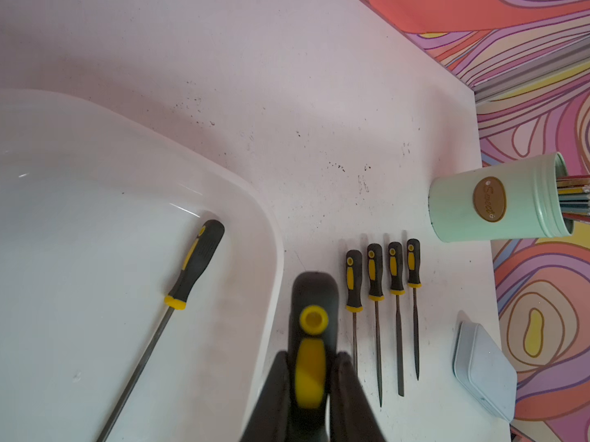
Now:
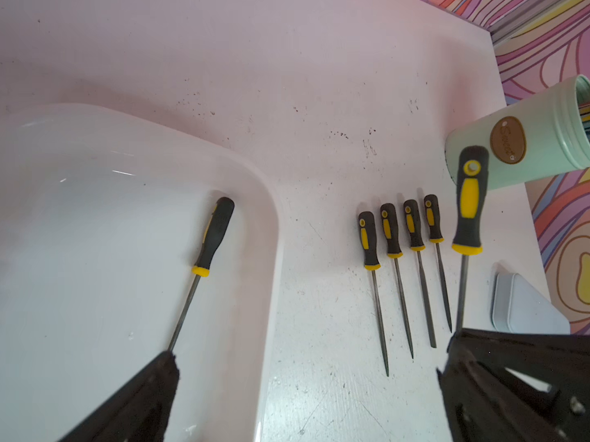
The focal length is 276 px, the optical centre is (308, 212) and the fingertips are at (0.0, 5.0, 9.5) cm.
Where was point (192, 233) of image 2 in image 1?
[171, 256]
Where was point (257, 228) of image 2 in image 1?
[248, 259]
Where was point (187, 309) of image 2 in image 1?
[152, 347]
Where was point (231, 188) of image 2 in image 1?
[223, 210]
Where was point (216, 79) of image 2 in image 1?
[220, 87]
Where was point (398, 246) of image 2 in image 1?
[380, 288]
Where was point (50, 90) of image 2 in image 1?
[22, 63]
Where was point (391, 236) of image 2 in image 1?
[375, 277]
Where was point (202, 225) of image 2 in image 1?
[184, 249]
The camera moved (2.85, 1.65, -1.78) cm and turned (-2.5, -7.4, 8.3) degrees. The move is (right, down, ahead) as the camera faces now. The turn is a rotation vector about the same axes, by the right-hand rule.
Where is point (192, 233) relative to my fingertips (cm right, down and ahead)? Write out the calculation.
Same point in image 1: (171, 256)
Lens distortion: small
Without the rotation = (171, 256) rotated by (2.5, 7.4, -8.3) degrees = (220, 257)
Disparity in x = 220 - 192 = 28 px
Pixels from centre = 220 - 308 = -88 px
Depth = (focal length * move right - pixels from centre * move ahead) / disparity = (276 * 2.85 - (-88) * (-1.78)) / 28 = (786.6 - 156.64) / 28 = 629.96 / 28 = 22.5 cm
Right of the camera = (x - centre x) * depth / focal length = (192 - 308) * 22.5 / 276 = -9.5 cm
Down from the camera = (y - centre y) * depth / focal length = (233 - 212) * 22.5 / 276 = 1.7 cm
Offset = (right, down, depth) - fingertips = (-9.5, 1.7, 22.5) - (0.0, 5.0, 9.5) = (-9.5, -3.3, 13.0) cm
Between the fingers? no
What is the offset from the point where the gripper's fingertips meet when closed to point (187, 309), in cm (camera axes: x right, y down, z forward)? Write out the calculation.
Same point in image 1: (152, 347)
Lens distortion: small
Without the rotation = (152, 347) rotated by (2.5, 7.4, -8.3) degrees = (217, 342)
Disparity in y = 342 - 309 = 33 px
Pixels from centre = 342 - 212 = 130 px
Depth = (focal length * move down - pixels from centre * move ahead) / disparity = (276 * 1.65 - 130 * (-1.78)) / 33 = (455.4 - (-231.4)) / 33 = 686.8 / 33 = 20.8 cm
Right of the camera ~ -9.2 cm
Down from the camera ~ 6.9 cm
Offset = (right, down, depth) - fingertips = (-9.2, 6.9, 20.8) - (0.0, 5.0, 9.5) = (-9.2, 1.9, 11.3) cm
Between the fingers? no
